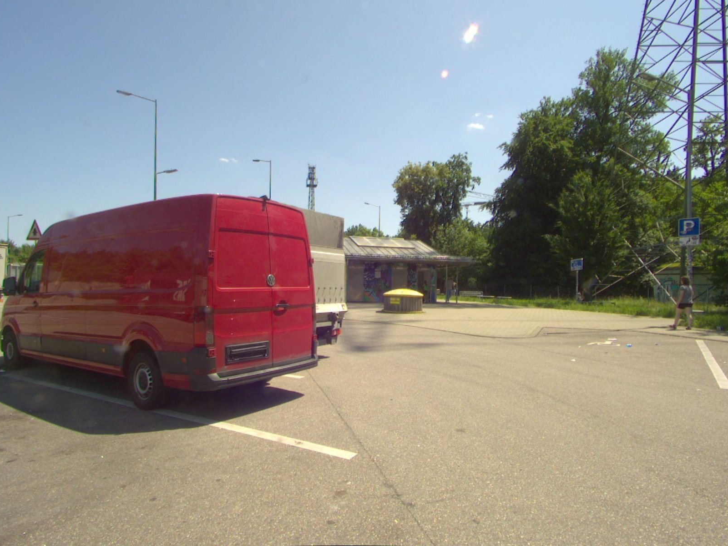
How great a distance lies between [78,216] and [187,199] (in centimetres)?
283

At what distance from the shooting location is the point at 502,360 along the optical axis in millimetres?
9134

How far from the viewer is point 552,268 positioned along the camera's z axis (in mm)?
49696

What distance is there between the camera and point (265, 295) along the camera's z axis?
538 centimetres

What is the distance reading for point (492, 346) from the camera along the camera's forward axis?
11.2 m

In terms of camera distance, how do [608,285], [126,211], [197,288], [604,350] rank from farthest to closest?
[608,285] > [604,350] > [126,211] > [197,288]

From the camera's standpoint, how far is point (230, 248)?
5039mm

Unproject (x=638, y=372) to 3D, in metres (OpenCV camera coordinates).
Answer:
(4.72, 1.65, 7.88)

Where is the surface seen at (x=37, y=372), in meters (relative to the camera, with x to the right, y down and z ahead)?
(-5.66, 1.65, 7.46)

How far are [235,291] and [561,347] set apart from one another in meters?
8.77

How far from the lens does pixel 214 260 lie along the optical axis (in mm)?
4875

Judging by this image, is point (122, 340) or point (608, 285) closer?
point (122, 340)

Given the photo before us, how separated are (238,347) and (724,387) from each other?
22.8 feet

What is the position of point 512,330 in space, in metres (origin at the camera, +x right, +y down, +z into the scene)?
(4.94, 1.84, 15.10)

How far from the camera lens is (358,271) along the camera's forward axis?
29213 mm

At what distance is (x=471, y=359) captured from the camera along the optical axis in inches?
358

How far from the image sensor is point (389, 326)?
16340 mm

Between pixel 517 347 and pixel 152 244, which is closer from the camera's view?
pixel 152 244

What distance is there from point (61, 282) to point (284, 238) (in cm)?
387

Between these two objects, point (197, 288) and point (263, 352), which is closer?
point (197, 288)

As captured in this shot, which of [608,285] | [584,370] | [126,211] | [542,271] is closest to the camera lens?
[126,211]

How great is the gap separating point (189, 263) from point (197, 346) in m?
0.92

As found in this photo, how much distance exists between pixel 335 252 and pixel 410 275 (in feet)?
69.9
